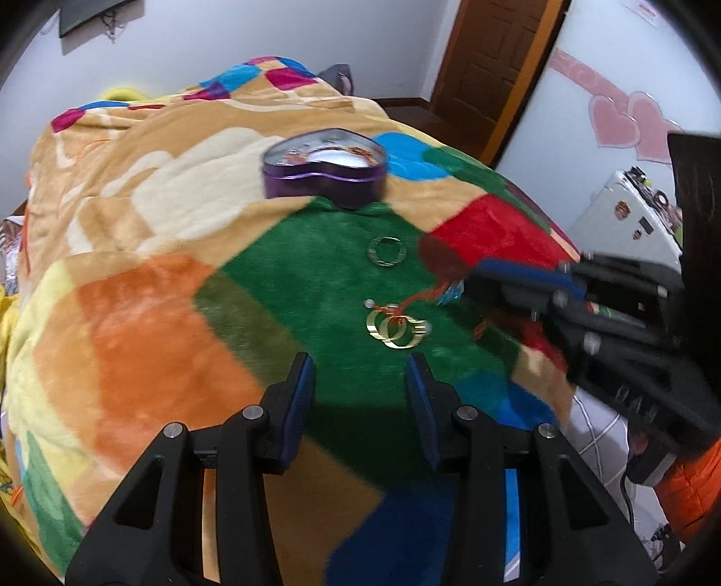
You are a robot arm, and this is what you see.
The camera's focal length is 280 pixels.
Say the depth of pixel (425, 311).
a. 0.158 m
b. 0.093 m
a. 0.158 m
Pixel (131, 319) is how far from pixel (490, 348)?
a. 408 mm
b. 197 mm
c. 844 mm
b. 197 mm
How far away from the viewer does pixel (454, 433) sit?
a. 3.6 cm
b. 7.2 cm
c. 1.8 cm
b. 7.2 cm
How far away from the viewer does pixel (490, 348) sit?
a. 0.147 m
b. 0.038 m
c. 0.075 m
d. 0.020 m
a. 0.147 m
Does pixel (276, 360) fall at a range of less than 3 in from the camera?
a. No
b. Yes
a. No
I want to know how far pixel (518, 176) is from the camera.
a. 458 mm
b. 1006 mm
b. 1006 mm
